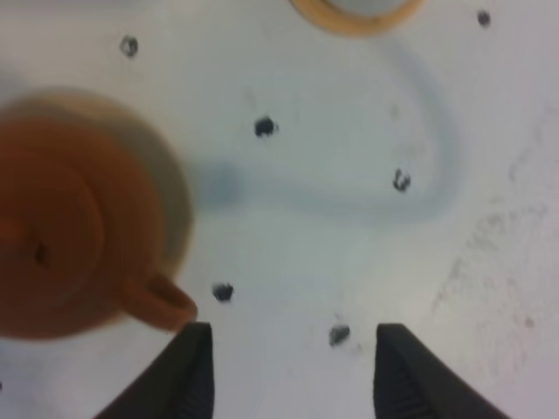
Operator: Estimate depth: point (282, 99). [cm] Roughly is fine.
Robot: 25 cm.
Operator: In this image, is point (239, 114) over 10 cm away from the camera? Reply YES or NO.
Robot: YES.
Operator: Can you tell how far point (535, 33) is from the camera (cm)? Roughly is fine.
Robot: 26 cm.
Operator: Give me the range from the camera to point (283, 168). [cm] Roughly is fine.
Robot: 25 cm.
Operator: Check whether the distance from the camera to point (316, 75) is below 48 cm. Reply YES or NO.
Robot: YES.
